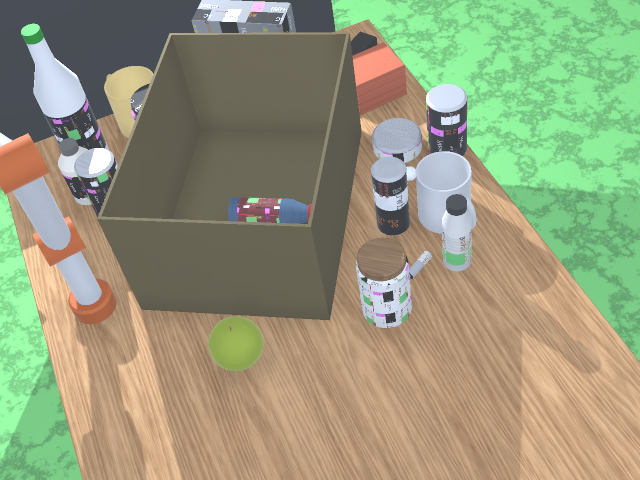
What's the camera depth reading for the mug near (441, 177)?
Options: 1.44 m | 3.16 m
1.44 m
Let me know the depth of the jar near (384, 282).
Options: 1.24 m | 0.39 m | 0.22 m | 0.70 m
1.24 m
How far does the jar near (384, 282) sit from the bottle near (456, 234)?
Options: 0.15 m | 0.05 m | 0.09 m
0.15 m
